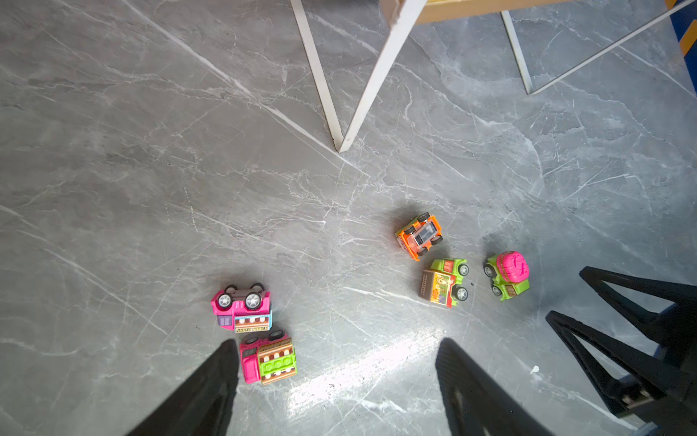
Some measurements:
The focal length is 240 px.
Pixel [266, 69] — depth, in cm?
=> 26.0
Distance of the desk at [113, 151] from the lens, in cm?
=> 22.2
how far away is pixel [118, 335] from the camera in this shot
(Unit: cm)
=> 20.9
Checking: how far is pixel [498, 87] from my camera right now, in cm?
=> 32.3
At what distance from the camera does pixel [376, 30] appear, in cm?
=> 29.3
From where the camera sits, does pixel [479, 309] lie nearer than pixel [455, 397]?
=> No.
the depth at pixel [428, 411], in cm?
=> 25.9
